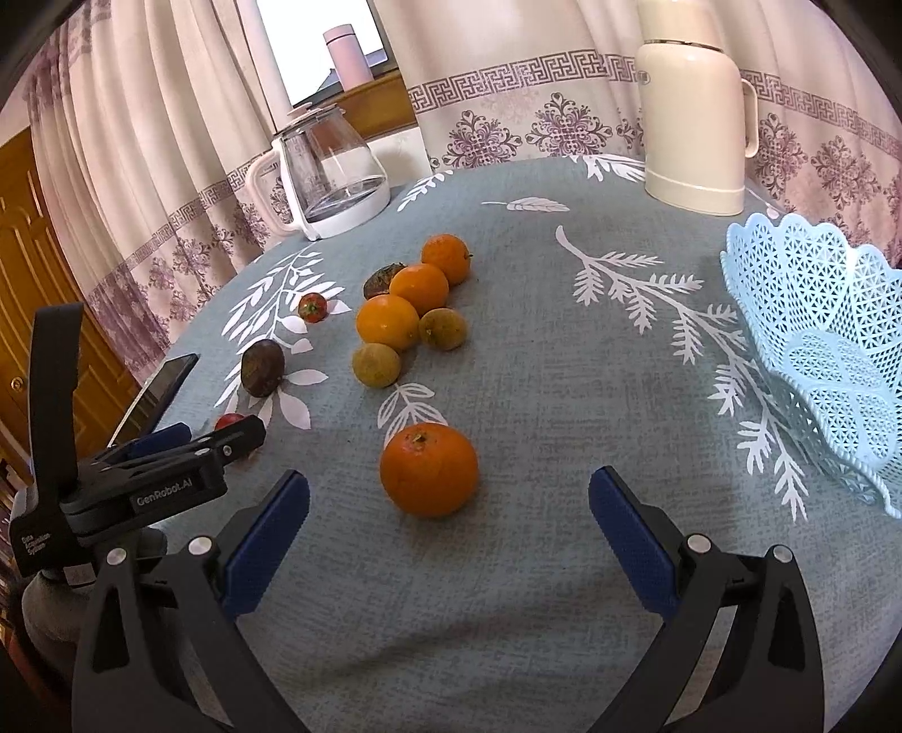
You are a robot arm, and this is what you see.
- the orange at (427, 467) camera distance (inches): 5
